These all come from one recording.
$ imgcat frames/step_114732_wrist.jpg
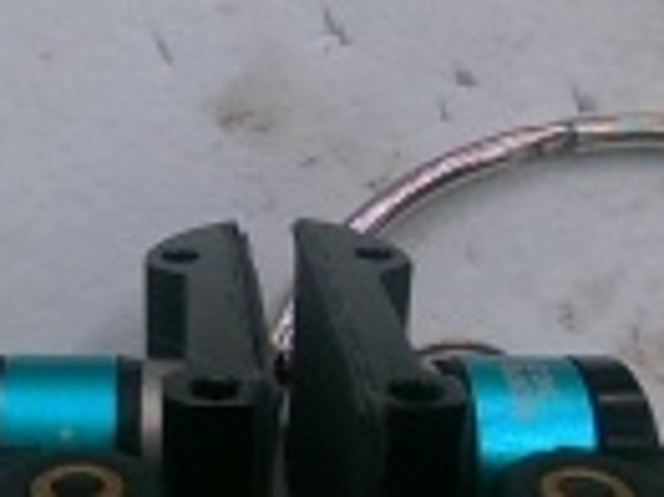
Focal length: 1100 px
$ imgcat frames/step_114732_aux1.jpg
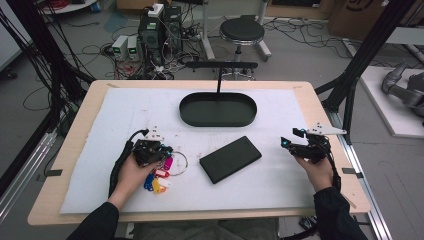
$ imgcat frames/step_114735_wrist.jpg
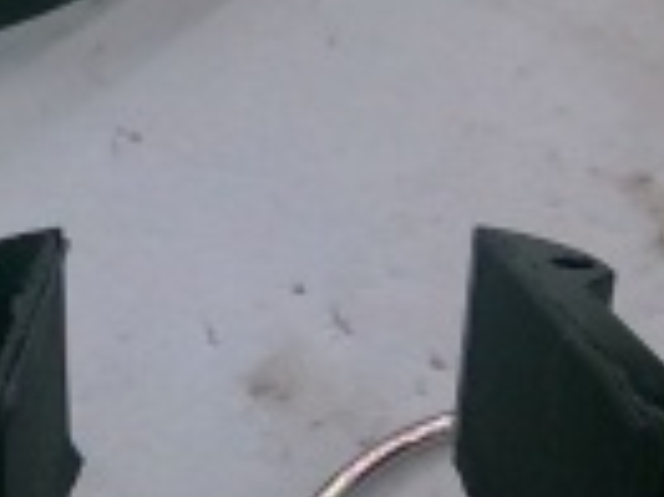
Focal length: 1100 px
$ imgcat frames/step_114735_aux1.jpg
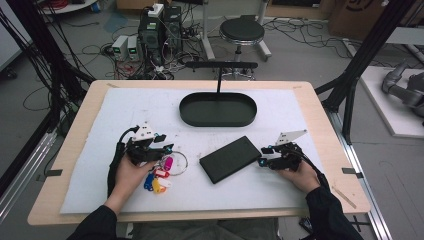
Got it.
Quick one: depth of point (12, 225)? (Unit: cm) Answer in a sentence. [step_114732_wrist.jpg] I'd estimate 11.7 cm.
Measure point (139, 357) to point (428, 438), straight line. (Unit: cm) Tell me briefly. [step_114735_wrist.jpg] Straight line: 4.6 cm.
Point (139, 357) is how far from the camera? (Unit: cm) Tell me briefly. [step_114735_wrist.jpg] Looks like 17.1 cm.
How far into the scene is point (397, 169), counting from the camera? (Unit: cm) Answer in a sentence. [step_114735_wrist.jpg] The depth is 20.0 cm.
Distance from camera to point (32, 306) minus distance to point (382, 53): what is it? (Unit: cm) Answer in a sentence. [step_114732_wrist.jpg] Depth difference is -2.1 cm.
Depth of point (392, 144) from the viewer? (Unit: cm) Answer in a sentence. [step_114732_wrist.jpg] I'd say 12.8 cm.
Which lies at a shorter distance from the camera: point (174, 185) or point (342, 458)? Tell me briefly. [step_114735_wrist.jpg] Looks like point (342, 458).
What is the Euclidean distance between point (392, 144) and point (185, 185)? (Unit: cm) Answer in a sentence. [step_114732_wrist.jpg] It's about 2.4 cm.
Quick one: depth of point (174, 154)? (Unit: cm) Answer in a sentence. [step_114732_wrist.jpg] I'd say 12.4 cm.
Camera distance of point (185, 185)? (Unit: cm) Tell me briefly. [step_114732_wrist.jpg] Depth: 12.2 cm.
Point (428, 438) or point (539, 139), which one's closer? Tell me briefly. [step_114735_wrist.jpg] Point (428, 438).
